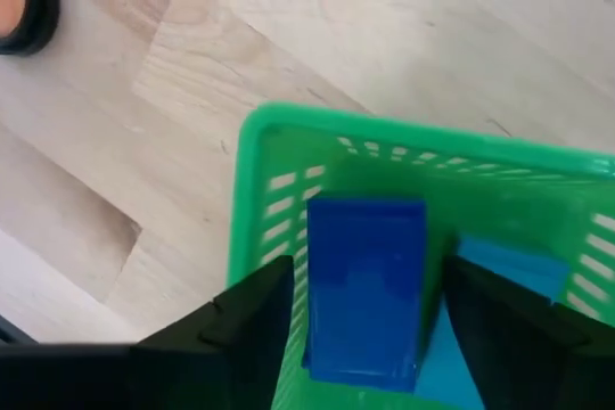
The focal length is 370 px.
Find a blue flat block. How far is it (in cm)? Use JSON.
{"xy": [363, 284], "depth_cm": 10.9}
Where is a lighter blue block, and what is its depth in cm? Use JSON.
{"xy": [517, 271], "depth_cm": 11.9}
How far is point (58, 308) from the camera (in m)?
0.180
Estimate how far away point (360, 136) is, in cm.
8.0
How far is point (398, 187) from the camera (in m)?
0.137
